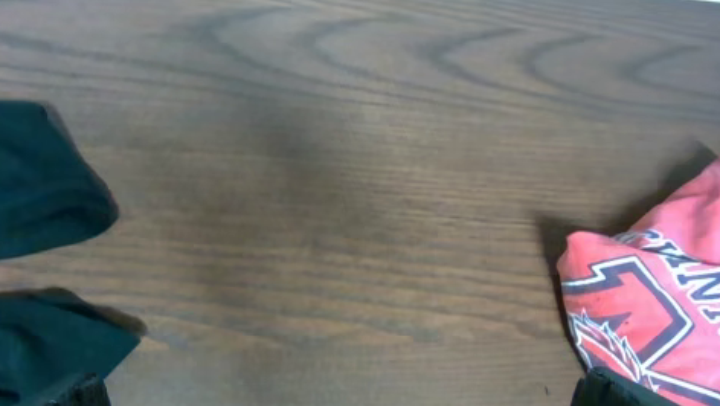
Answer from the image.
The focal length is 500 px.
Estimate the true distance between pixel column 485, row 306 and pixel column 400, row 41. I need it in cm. 23.9 centimeters.
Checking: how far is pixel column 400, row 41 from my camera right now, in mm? 445 millimeters.
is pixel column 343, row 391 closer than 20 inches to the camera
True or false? True.
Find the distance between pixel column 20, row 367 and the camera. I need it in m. 0.260 meters.
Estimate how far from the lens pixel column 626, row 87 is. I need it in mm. 479 millimeters.
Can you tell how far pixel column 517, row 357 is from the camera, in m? 0.352 meters.
